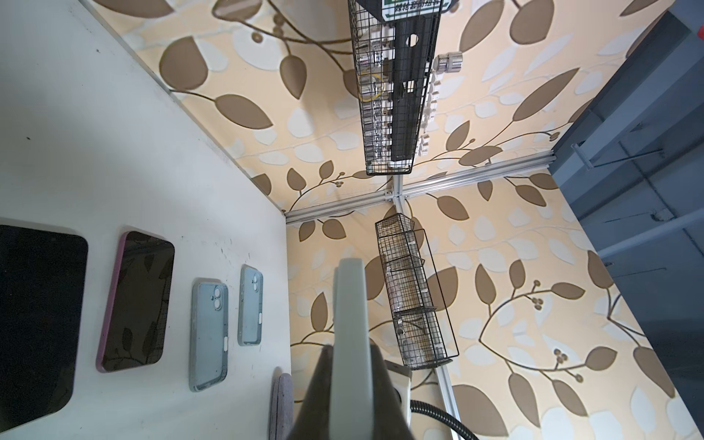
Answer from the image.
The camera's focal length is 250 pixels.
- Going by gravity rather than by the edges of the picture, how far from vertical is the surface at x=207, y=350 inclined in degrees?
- 89°
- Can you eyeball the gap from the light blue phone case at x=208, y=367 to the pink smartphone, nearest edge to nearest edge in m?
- 0.056 m
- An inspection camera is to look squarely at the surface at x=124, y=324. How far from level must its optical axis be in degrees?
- 88°
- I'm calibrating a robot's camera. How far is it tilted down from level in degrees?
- 5°
